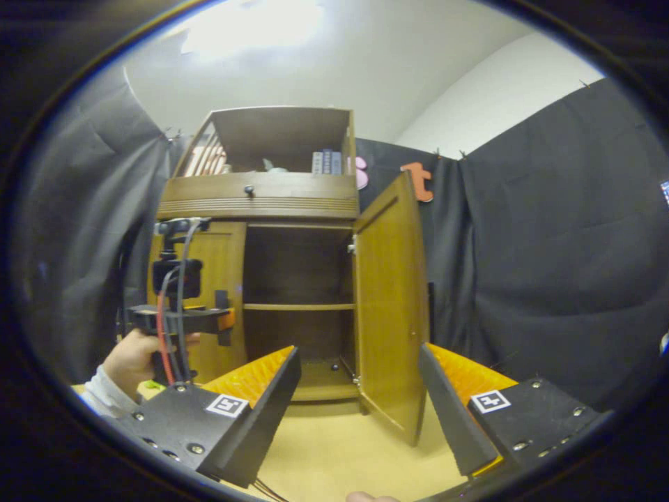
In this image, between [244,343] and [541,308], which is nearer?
[244,343]

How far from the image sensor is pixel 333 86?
72.34 inches

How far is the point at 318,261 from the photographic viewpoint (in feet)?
2.96

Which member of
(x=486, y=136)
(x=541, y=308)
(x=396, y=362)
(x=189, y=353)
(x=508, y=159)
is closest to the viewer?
(x=396, y=362)

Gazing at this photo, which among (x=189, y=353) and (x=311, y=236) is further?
(x=311, y=236)

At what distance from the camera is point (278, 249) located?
0.88 metres

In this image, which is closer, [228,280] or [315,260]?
[228,280]

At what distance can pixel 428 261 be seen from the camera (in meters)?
1.02

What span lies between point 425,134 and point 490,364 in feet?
7.90

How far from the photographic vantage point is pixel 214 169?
2.563 ft

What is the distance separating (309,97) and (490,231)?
242.2cm

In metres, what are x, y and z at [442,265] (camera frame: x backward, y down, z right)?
(-0.986, 0.077, 0.520)

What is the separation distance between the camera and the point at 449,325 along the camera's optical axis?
923mm

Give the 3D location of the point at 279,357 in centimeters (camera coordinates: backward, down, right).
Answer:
(-13.0, 7.9, -3.8)

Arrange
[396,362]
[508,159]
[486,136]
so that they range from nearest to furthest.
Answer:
[396,362] < [508,159] < [486,136]

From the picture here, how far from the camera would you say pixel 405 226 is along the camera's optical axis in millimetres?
304

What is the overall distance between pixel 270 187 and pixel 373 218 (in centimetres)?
28.7

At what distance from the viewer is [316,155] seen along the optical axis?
84.7cm

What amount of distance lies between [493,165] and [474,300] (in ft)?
2.86

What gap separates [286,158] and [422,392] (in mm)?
1099

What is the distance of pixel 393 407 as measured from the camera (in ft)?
0.99

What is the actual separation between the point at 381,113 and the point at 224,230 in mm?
2716

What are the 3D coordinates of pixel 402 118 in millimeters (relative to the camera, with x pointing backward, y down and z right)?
(-2319, -1942, 816)
